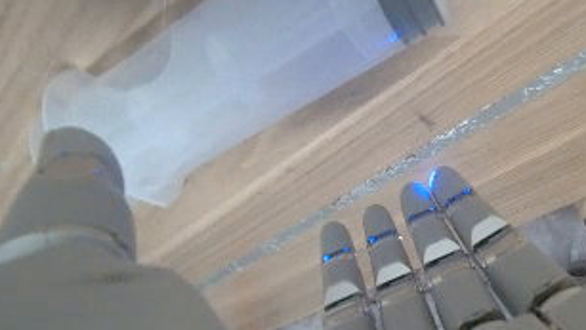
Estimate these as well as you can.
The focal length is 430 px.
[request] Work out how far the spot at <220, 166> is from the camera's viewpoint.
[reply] ~12.1 in
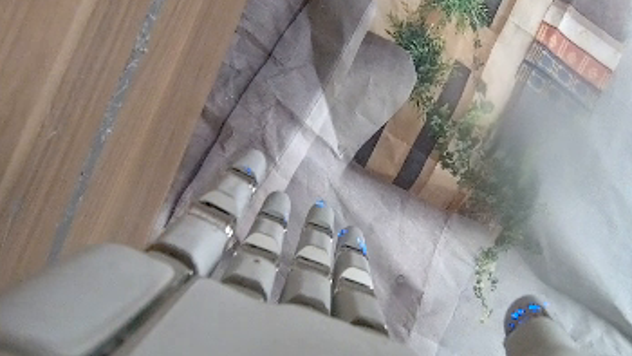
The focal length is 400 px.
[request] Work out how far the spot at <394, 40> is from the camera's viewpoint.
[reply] ~23.0 in
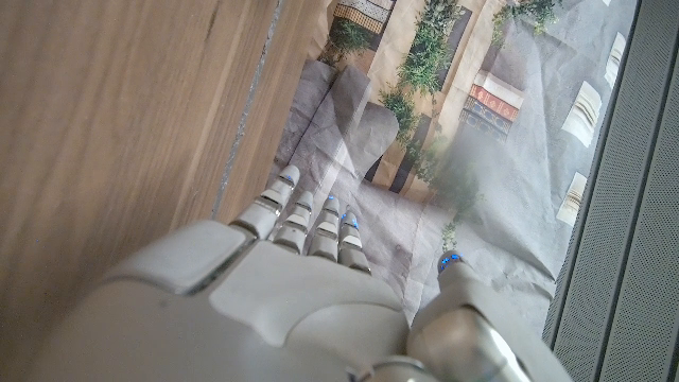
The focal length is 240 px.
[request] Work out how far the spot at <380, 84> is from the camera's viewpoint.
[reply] ~22.2 in
